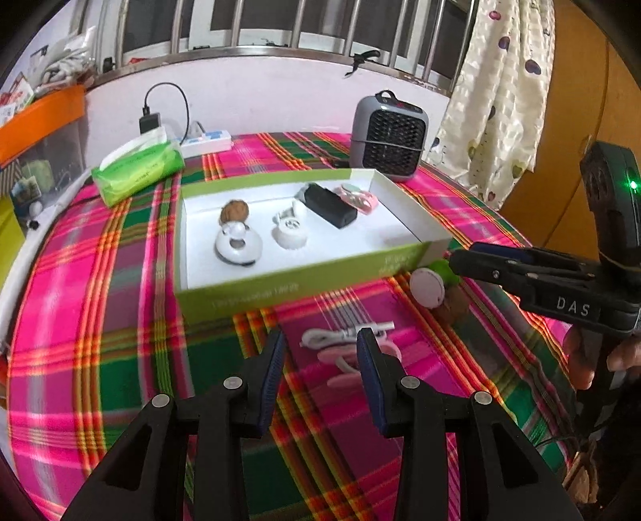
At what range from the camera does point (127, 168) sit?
0.244 meters

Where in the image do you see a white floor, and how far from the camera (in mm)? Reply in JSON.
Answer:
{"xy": [393, 237], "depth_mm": 257}

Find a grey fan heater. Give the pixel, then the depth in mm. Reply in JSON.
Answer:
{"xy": [389, 138], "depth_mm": 311}

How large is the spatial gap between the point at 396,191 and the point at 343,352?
0.211 metres

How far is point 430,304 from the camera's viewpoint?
0.611 feet

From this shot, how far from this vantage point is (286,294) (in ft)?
0.557

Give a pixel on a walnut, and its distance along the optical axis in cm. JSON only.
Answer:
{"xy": [234, 211], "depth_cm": 21.4}

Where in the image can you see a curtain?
[501, 100]

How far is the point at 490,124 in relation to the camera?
1.808 feet

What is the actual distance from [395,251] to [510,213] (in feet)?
3.013

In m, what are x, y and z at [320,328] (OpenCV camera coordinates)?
(0.000, 0.039, 0.169)

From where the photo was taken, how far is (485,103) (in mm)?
505

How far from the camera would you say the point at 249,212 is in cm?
22.9

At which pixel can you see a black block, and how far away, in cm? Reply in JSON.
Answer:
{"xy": [331, 205], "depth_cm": 25.0}

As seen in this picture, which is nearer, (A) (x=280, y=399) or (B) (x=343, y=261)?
(A) (x=280, y=399)

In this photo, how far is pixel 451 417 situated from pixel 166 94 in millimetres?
652

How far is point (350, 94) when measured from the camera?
1.699ft

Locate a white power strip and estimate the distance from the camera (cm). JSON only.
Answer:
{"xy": [206, 142], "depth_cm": 36.2}

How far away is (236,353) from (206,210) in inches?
6.66

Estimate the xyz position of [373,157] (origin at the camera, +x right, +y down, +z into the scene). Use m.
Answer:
(0.078, -0.168, 0.327)

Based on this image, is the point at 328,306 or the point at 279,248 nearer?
the point at 328,306

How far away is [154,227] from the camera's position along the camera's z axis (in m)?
0.218

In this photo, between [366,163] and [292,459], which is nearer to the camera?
[292,459]
